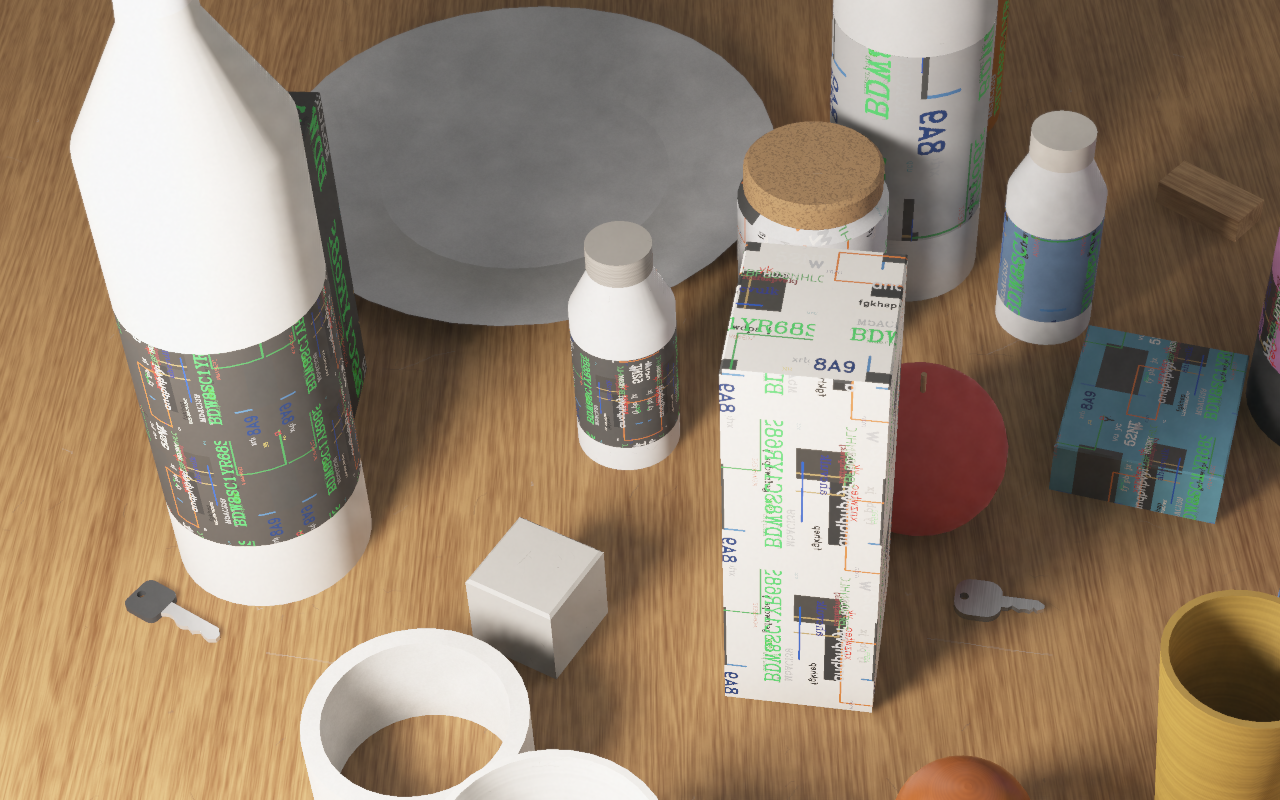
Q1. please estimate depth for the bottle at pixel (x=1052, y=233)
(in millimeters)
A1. Approximately 1053 mm

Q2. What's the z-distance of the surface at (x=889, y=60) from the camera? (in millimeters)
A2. Approximately 1028 mm

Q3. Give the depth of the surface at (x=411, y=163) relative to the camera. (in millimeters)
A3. Approximately 1216 mm

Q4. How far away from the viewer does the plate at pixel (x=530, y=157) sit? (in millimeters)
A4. Approximately 1216 mm

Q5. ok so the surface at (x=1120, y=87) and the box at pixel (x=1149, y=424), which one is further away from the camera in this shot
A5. The surface at (x=1120, y=87)

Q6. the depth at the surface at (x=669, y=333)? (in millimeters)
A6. Approximately 1010 mm

